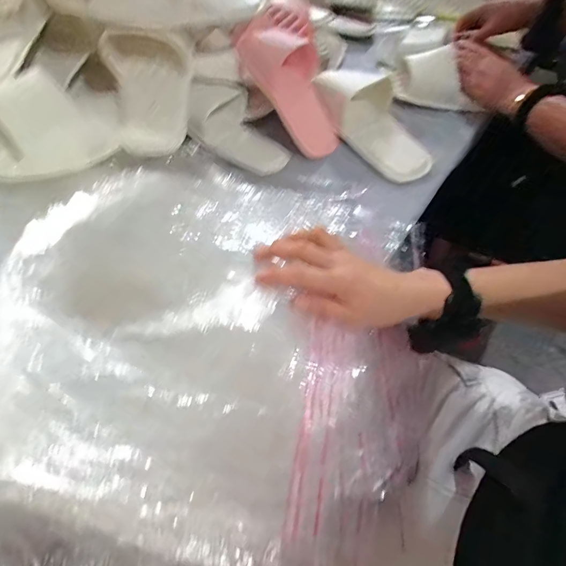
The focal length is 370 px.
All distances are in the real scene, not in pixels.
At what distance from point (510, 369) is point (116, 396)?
1081 mm

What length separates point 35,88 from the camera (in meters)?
0.380

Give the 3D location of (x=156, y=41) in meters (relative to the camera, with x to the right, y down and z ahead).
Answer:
(-0.149, -0.285, 0.441)

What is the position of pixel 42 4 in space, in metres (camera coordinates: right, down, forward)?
(-0.273, -0.316, 0.425)

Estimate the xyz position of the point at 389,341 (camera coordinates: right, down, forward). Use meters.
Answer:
(0.114, 0.063, 0.401)

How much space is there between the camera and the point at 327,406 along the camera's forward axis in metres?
0.336

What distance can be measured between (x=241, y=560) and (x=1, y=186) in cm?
38.7

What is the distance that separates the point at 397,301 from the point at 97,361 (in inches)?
10.97

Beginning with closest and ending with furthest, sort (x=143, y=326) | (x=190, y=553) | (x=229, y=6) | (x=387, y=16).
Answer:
(x=190, y=553) → (x=143, y=326) → (x=229, y=6) → (x=387, y=16)

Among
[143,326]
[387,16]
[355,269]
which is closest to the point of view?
[143,326]

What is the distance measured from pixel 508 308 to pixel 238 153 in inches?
15.68

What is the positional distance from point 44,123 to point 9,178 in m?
0.069

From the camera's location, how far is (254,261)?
1.331 feet

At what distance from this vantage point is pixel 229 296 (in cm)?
37.3

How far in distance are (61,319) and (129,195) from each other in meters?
0.148

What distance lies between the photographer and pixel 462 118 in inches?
24.58

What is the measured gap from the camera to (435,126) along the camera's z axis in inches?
23.89

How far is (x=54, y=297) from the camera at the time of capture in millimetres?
323

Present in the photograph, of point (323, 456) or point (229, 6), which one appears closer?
point (323, 456)

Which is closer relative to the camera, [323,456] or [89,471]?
[89,471]

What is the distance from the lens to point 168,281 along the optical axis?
36.8cm

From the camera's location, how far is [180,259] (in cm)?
38.1

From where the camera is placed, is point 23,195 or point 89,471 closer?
point 89,471
